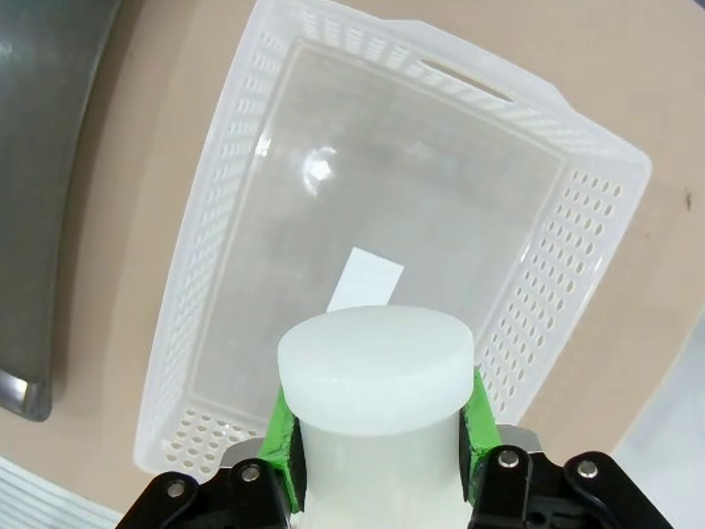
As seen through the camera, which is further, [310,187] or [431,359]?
[310,187]

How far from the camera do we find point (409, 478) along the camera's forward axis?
11.5 centimetres

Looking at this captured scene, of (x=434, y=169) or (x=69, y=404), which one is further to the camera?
(x=69, y=404)

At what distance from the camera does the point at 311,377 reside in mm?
116

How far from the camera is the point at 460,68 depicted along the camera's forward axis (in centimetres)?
20.9

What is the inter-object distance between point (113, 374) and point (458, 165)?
29.2 cm

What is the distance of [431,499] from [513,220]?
219 millimetres

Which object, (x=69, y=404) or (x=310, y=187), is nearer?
(x=310, y=187)

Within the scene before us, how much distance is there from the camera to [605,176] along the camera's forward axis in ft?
0.794

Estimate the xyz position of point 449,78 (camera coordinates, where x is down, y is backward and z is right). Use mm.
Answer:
(-98, -236, 50)

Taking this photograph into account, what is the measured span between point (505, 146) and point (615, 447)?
0.287 metres

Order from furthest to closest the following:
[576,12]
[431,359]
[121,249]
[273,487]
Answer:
[121,249] > [576,12] > [431,359] > [273,487]

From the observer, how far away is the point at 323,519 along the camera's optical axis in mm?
123

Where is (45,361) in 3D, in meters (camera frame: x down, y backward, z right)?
(0.074, -0.326, -0.248)

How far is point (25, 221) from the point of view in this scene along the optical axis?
292mm

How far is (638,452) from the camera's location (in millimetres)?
1006

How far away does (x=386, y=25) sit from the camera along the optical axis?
197mm

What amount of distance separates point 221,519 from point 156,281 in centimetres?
24.3

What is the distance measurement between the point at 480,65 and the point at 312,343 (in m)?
0.150

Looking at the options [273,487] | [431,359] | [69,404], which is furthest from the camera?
[69,404]

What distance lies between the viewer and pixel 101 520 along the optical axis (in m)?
0.608

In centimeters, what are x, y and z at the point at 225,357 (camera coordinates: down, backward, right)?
(6.5, -32.6, -9.0)

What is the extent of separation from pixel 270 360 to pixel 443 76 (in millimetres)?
216
